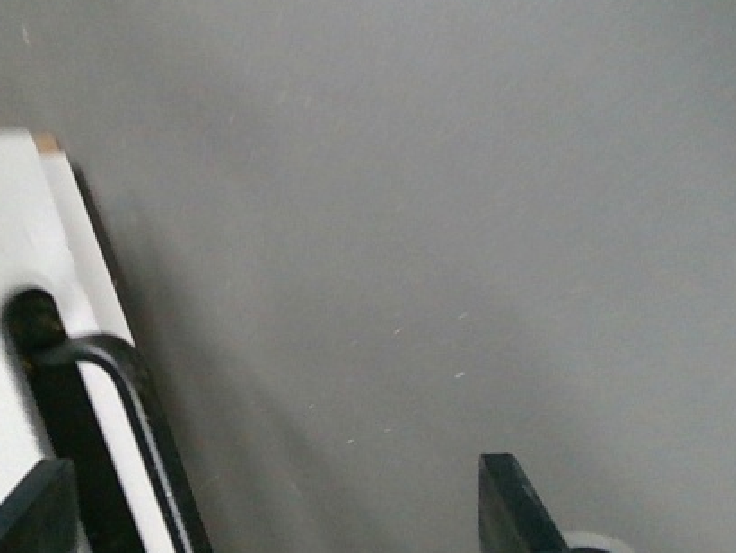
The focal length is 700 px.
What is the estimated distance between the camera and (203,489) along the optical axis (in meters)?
0.405

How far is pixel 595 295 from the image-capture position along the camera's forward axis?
346 mm

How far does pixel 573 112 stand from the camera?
0.327m

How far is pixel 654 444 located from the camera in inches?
14.15

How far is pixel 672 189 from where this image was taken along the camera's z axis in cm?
32.9

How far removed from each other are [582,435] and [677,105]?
0.549 feet

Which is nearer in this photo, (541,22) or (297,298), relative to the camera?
(541,22)

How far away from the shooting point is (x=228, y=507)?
1.327 feet

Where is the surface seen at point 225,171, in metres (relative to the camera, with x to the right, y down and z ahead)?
(-0.075, -0.055, 0.358)

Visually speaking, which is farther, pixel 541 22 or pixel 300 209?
pixel 300 209

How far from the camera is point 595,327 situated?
1.148ft

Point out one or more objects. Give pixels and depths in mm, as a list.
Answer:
- handle (113, 494): 219 mm

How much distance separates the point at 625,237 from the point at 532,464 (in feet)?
0.413

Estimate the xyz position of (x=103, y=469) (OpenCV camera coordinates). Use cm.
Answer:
(-8.4, 6.1, 21.8)

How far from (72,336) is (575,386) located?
0.242 meters

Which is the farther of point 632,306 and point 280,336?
point 280,336

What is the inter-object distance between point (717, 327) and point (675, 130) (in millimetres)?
96

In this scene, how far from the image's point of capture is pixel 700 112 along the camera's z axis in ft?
1.049
